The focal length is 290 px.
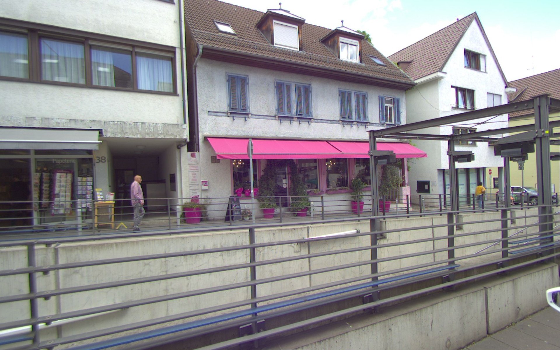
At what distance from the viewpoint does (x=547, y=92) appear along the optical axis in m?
3.72

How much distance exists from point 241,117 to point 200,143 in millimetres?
2087

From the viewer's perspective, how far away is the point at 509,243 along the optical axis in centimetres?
924

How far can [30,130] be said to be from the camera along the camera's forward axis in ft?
26.2

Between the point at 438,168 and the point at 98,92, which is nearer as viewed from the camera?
the point at 98,92

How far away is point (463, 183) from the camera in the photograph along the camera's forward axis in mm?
20864

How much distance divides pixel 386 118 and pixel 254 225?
11.1 metres

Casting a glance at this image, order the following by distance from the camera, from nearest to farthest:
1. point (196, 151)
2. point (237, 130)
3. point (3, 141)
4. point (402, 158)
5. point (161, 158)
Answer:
1. point (3, 141)
2. point (196, 151)
3. point (237, 130)
4. point (161, 158)
5. point (402, 158)

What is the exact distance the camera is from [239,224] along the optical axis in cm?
1022

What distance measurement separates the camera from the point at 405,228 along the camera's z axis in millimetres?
6815

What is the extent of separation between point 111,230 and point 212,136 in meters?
4.76

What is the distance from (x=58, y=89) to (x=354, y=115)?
12.8 metres

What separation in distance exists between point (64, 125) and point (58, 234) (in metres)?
3.03

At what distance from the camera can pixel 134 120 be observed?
1036cm

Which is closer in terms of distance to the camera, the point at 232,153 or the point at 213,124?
the point at 232,153

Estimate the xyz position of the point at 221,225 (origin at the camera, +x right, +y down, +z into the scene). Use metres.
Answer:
(-2.09, 1.61, 9.98)

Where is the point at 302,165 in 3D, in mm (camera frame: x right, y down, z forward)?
(1228, -682, 17603)

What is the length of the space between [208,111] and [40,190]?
607cm

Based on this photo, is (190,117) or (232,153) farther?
(190,117)

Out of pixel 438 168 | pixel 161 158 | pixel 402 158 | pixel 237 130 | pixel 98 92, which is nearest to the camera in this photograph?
pixel 98 92

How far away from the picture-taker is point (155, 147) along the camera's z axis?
1374cm

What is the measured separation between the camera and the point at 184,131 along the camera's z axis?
11059 millimetres

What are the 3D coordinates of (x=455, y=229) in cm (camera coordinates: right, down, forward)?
(470, 135, 777)
